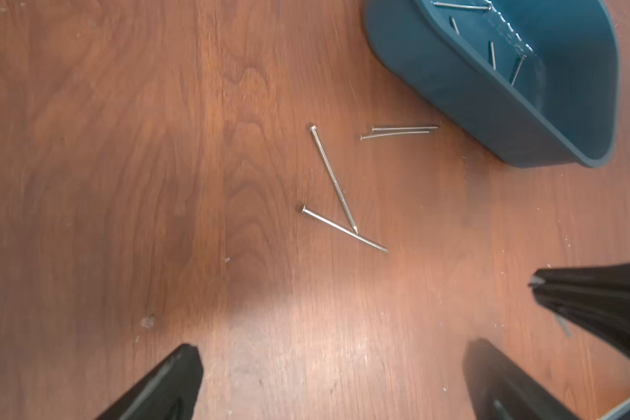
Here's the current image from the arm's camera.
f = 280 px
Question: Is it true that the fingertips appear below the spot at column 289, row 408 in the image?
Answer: no

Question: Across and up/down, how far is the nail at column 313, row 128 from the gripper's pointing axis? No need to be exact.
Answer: left by 2 centimeters, up by 4 centimeters

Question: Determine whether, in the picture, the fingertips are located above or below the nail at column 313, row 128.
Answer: below

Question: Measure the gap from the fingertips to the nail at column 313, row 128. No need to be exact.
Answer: roughly 13 centimeters

